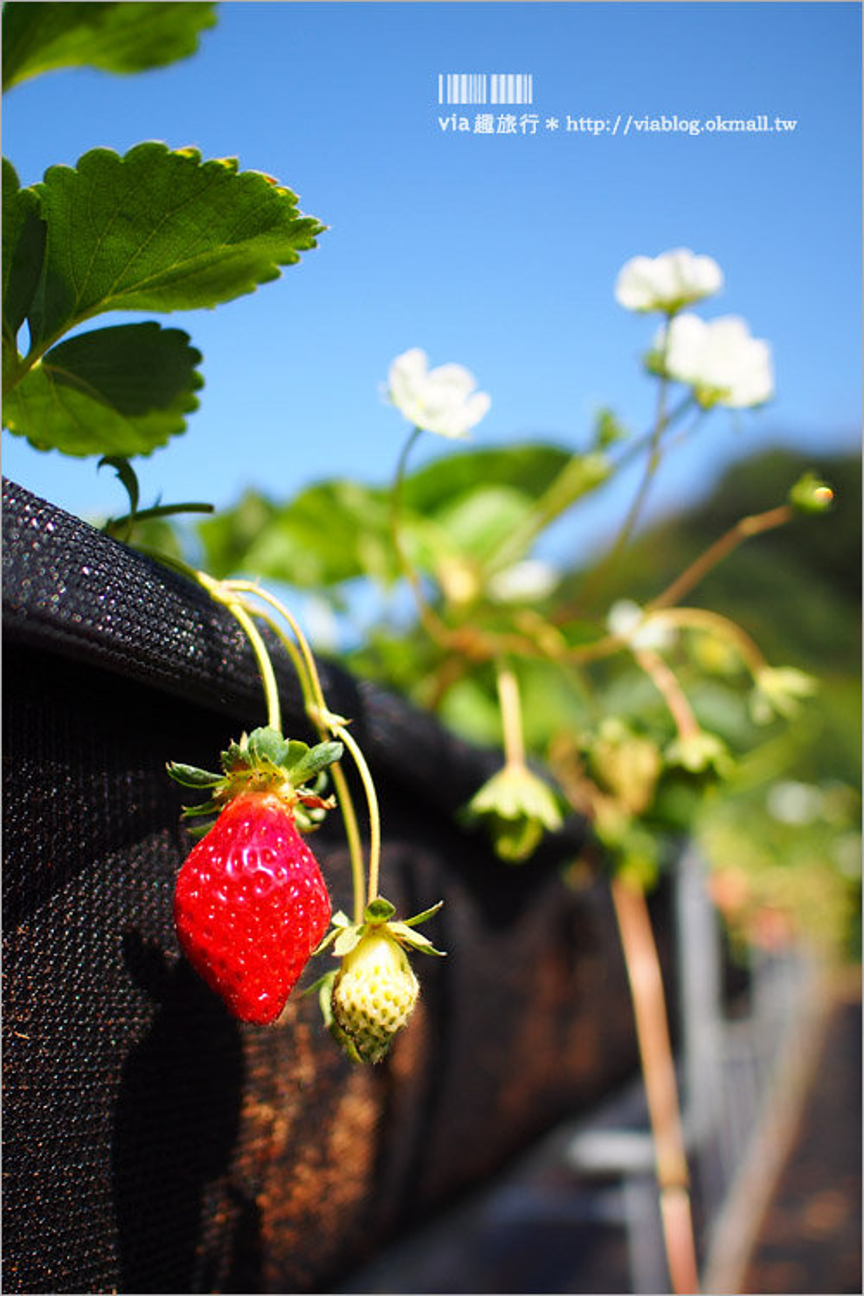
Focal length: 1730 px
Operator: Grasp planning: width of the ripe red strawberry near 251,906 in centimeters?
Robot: roughly 2.6 centimetres
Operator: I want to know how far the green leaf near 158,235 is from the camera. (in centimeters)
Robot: roughly 32.3 centimetres
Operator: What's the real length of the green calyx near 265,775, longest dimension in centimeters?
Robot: roughly 2.9 centimetres
